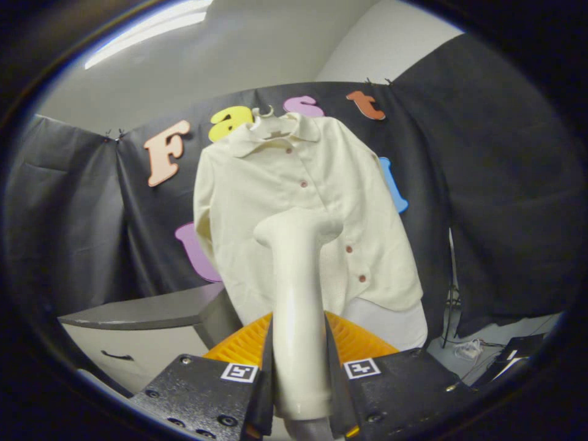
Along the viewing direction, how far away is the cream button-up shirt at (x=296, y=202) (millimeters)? 401
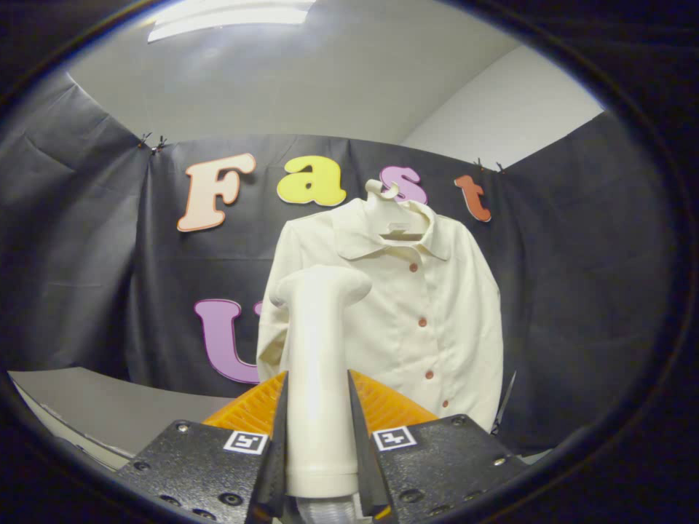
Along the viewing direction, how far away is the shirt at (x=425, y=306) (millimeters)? 357
